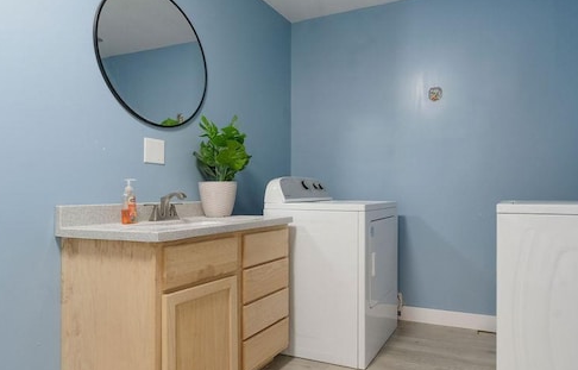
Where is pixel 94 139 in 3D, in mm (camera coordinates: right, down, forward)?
(-848, -195, 1687)

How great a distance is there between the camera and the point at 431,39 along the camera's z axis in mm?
2734

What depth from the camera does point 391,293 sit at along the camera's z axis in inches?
97.0

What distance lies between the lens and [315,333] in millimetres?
2108

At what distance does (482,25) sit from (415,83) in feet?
1.89

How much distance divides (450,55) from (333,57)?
92 centimetres

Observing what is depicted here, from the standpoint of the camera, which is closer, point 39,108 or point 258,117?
point 39,108

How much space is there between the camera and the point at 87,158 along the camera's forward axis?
1.65 meters

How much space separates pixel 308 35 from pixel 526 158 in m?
1.98

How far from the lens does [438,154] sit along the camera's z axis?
269cm

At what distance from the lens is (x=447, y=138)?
266 centimetres

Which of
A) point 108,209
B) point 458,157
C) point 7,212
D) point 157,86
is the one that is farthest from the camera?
point 458,157

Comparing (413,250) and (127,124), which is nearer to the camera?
(127,124)

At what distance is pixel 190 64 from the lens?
2220mm

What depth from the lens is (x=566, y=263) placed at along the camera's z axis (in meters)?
1.36

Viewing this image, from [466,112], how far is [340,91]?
996 mm

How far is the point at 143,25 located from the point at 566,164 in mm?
2658

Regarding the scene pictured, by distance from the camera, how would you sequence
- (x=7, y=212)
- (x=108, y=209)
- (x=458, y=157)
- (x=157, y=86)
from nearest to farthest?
1. (x=7, y=212)
2. (x=108, y=209)
3. (x=157, y=86)
4. (x=458, y=157)

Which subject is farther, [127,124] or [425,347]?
[425,347]

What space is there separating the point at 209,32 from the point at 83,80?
955 millimetres

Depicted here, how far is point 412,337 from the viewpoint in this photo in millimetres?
2399

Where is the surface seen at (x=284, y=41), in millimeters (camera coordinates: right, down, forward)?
(-27, -1219, 3211)

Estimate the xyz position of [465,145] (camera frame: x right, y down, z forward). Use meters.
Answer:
(1.27, -0.28, 2.60)
